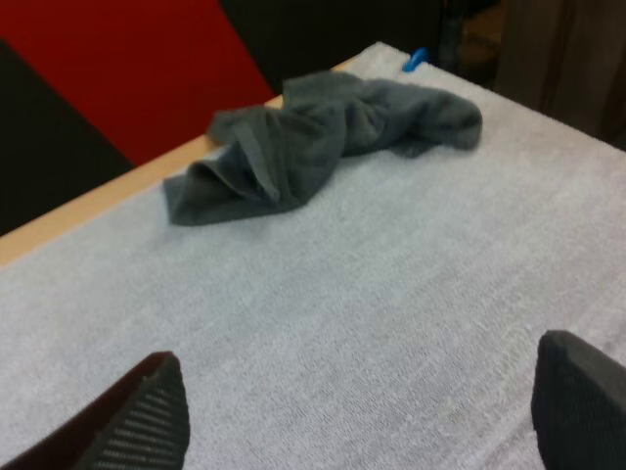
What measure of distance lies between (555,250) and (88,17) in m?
0.67

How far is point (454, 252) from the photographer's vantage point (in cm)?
51.1

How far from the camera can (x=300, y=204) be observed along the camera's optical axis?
0.56m

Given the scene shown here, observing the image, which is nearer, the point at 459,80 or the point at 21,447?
the point at 21,447

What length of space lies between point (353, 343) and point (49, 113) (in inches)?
24.16

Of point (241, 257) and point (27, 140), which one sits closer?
point (241, 257)

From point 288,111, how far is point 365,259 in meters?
0.22

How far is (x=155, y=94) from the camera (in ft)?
3.07

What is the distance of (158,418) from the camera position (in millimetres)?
91

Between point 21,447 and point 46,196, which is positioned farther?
point 46,196

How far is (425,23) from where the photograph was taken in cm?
125.1

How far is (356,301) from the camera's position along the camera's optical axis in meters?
0.48

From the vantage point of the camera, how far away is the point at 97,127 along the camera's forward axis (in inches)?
35.63

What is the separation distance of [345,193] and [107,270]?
8.94 inches

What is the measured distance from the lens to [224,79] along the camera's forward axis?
1004mm

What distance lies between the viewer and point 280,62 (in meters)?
1.06

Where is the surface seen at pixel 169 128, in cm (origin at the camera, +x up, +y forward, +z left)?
(19.3, 99.0, 25.8)

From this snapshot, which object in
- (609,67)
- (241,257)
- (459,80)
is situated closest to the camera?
(241,257)

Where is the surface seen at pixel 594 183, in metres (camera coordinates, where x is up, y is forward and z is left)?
(0.058, 0.561, -0.251)

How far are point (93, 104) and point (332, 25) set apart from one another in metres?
0.45

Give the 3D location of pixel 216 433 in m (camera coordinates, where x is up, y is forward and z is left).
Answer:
(-0.127, 0.405, 0.074)

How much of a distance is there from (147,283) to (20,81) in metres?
0.45

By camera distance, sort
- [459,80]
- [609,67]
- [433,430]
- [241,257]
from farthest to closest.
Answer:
[609,67] → [459,80] → [241,257] → [433,430]
